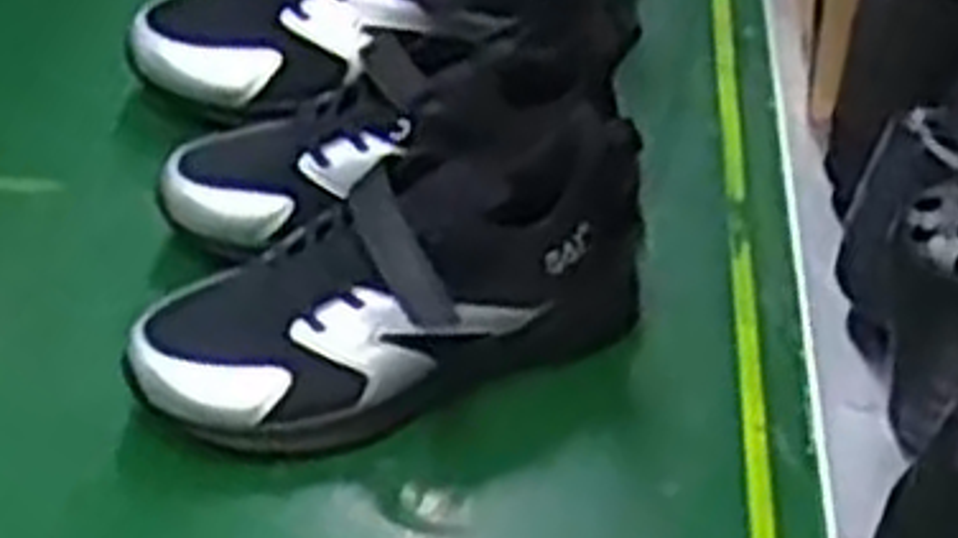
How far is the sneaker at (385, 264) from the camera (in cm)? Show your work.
Edge pixels: (131, 389), (639, 184)
Real size parallel to the image plane ≈ 26.3 cm
Apparent size = √((639 - 131)² + (389 - 184)²) = 548 px
Focal length ≈ 1650 px
Depth = focal length · real size / apparent size = 1650 · 26.3 / 548 = 79.2 cm
